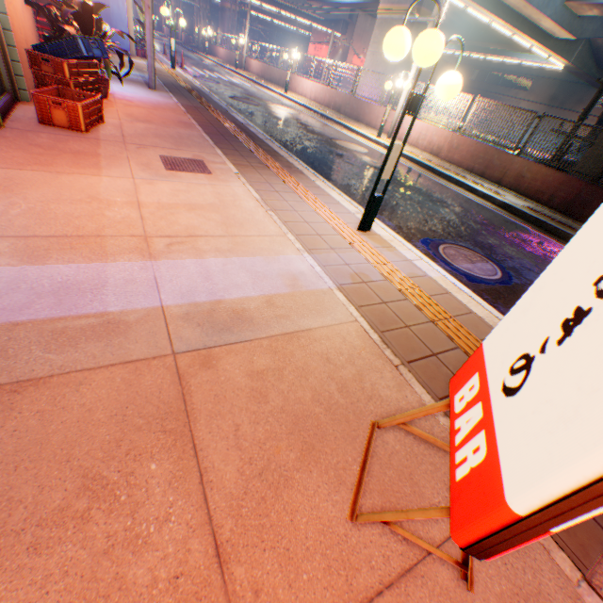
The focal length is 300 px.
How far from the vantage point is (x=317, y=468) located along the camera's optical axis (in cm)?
159

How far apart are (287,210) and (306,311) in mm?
2169

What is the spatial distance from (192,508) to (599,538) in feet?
7.17

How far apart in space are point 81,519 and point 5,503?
30cm

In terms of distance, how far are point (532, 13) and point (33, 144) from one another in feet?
83.0

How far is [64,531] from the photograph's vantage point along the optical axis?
1171 millimetres

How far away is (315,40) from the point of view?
49.0 meters

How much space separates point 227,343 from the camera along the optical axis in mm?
2107

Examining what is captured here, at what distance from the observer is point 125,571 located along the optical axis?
1128 mm

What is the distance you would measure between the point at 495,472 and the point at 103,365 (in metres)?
1.94

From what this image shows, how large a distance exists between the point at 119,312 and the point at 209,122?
7.08 m

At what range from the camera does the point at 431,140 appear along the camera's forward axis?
12648 mm

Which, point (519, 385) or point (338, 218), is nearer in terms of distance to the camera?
point (519, 385)

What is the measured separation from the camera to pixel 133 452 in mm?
1440

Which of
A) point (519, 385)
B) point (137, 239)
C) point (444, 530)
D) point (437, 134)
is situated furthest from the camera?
point (437, 134)

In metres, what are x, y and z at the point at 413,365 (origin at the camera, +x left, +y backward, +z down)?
(-0.89, -2.39, 0.50)

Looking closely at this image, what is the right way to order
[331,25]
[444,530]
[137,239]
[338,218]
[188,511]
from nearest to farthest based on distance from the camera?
1. [188,511]
2. [444,530]
3. [137,239]
4. [338,218]
5. [331,25]

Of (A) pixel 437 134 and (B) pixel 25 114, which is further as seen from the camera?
(A) pixel 437 134

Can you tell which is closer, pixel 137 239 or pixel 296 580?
pixel 296 580

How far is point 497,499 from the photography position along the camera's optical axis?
88 cm

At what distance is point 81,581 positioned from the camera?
1.08m

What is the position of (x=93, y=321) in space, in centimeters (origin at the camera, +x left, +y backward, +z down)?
(136, -198, 13)

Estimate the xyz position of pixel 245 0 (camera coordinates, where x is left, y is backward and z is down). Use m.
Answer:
(8.38, -45.09, -45.02)
